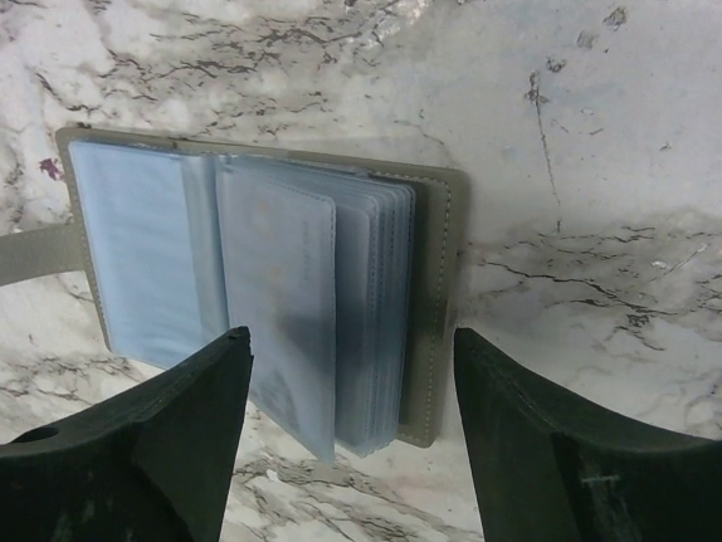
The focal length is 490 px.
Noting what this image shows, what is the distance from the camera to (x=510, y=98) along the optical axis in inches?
5.20

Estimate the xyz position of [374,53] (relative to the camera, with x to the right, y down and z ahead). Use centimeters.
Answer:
(0.4, -6.2, 14.1)

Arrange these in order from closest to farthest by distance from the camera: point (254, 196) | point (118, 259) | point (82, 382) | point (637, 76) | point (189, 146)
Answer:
1. point (637, 76)
2. point (254, 196)
3. point (189, 146)
4. point (118, 259)
5. point (82, 382)

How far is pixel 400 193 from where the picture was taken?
0.139 metres

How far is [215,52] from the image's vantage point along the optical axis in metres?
0.159

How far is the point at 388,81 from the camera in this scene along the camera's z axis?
0.467 ft

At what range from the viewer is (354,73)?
0.145 meters

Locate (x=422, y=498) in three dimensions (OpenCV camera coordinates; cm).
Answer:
(2.5, 9.4, 20.2)

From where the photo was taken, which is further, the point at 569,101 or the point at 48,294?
the point at 48,294

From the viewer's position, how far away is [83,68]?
0.597 ft

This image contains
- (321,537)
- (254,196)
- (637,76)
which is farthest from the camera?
(321,537)

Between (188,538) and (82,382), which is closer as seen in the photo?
(188,538)

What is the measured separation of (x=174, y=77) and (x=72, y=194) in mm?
72

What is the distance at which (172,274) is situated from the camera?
189mm

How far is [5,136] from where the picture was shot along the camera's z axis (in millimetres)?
211

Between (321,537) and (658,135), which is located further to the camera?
(321,537)

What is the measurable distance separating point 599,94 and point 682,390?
9.1 centimetres

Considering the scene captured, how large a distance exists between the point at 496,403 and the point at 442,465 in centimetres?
10.5

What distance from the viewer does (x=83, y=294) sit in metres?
0.233

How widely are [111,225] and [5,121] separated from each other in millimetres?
73

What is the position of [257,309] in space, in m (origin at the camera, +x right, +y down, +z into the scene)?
(-0.036, 0.013, 0.170)

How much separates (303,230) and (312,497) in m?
0.145

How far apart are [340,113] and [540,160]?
0.061 m
